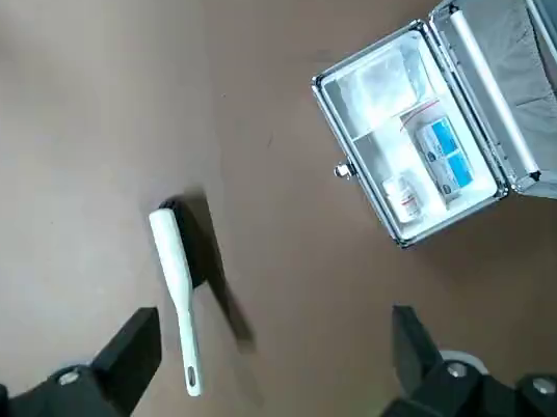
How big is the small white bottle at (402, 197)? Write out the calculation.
True span ≈ 6.1 cm
Opposite edges: (393, 177), (412, 220)
Span in pixels = √((412 − 393)² + (220 − 177)²) = 47 px
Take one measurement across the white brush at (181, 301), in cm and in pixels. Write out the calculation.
True span ≈ 27.3 cm
Opposite edges: (161, 208), (201, 388)
Span in pixels = √((201 − 161)² + (388 − 208)²) = 184 px
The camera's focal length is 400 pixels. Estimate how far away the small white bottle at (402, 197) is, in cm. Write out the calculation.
Depth = focal length × true span / span in pixels = 400 × 6.1 / 47 = 51.9 cm
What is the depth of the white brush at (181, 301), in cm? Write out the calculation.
Depth = focal length × true span / span in pixels = 400 × 27.3 / 184 = 59.3 cm
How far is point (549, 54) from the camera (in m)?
0.370
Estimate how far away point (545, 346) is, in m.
0.642
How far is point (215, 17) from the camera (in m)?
0.609
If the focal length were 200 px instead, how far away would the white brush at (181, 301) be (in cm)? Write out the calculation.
Depth = focal length × true span / span in pixels = 200 × 27.3 / 184 = 29.7 cm
